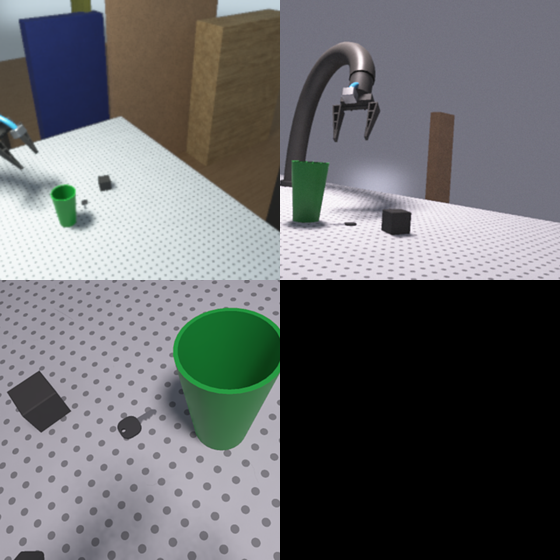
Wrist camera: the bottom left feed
greater camera distance (the cup at column 227, row 364, the cube at column 38, row 402) ... the cube
nearer to lens (the key at column 133, row 424 / the surface at column 41, row 369) ... the key at column 133, row 424
estimated depth of the surface at column 1, row 441 ... 12.2 in
measured depth of the surface at column 39, row 413 ... 11.2 in
